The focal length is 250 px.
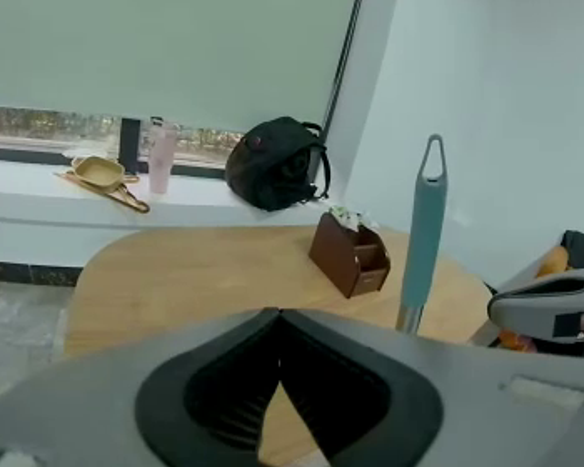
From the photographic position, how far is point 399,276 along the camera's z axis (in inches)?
25.02

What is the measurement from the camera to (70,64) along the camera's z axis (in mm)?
557

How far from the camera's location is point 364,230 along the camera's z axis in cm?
54.7

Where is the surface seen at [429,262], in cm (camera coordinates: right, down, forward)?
(9.5, 2.2, 16.7)

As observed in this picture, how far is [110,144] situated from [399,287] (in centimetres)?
122.8

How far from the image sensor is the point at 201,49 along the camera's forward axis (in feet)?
2.460

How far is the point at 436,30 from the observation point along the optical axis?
937mm

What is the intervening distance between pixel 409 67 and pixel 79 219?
1494 mm

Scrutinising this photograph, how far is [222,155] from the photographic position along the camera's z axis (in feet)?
3.939

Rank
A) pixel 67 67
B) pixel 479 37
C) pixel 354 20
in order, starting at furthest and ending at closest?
pixel 479 37, pixel 354 20, pixel 67 67

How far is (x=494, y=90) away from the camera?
4.188 ft

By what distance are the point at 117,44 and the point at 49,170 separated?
54.8 cm

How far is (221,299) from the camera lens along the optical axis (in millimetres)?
412

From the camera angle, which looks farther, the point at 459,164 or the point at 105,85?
the point at 459,164

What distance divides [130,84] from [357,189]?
1.071 meters

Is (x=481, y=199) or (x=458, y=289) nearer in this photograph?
(x=458, y=289)

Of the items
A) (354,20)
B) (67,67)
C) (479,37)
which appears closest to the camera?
(67,67)

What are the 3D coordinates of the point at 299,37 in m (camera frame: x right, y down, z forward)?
(0.045, -0.848, 0.899)

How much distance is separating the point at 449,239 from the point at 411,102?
1095 mm

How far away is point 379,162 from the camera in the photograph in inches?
46.10

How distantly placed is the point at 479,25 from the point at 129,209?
2144 millimetres

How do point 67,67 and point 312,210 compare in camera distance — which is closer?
point 67,67

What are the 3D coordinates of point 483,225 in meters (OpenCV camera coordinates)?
(1.288, -0.008, 1.514)
